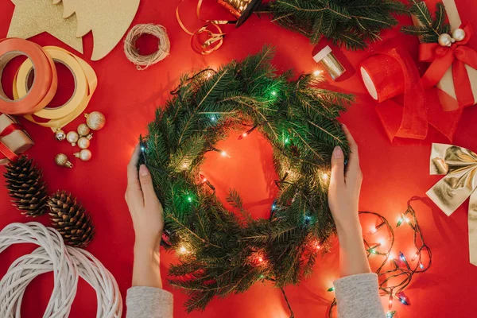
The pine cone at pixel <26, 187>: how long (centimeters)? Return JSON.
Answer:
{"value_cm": 9.7}
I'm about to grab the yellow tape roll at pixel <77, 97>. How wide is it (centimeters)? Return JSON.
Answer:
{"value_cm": 13.1}
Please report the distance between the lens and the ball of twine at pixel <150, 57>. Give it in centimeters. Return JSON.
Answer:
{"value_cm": 87.3}
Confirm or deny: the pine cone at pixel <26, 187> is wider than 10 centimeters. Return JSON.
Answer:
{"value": false}
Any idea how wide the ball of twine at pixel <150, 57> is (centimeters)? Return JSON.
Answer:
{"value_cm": 8.1}
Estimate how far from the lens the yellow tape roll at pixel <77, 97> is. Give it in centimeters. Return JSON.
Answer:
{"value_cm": 87.1}
